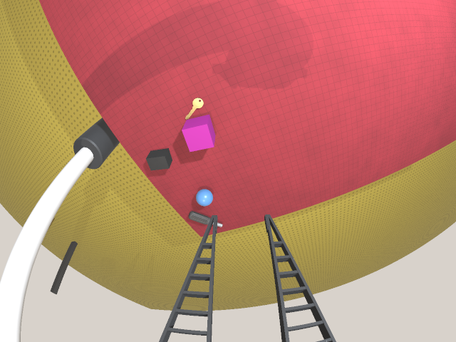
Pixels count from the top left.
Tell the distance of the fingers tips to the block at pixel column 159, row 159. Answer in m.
0.271 metres

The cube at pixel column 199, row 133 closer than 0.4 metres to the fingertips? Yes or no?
yes

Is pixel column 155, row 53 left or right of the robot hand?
left

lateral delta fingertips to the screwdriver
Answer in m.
left by 0.080 metres

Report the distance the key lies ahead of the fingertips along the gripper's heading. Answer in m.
0.239 metres

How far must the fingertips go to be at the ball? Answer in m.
0.289 metres

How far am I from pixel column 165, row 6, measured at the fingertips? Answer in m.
0.329 metres

